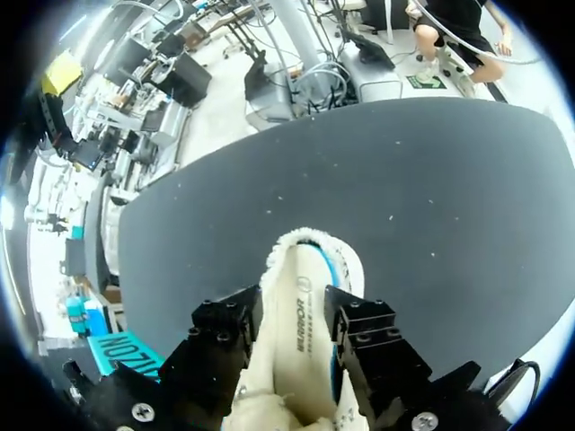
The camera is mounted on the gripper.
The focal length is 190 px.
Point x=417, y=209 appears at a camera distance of fifteen centimetres.
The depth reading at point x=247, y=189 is twenty-one centimetres.
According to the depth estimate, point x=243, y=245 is twenty centimetres from the camera.
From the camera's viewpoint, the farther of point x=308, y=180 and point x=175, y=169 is point x=175, y=169.
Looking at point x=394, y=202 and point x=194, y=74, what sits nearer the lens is point x=394, y=202.
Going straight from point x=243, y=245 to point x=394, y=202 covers sixteen centimetres.
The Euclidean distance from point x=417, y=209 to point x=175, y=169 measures one hundred eighty-two centimetres.
